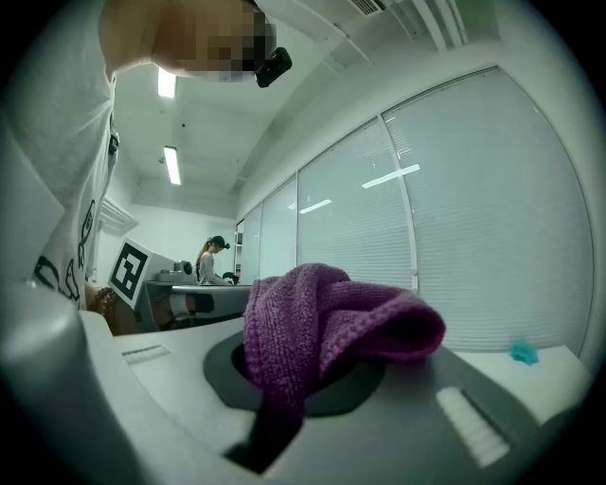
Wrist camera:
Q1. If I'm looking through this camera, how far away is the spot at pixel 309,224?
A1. 5.0 feet

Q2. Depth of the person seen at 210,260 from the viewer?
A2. 5.2 feet

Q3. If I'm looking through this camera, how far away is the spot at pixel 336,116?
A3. 4.3 feet

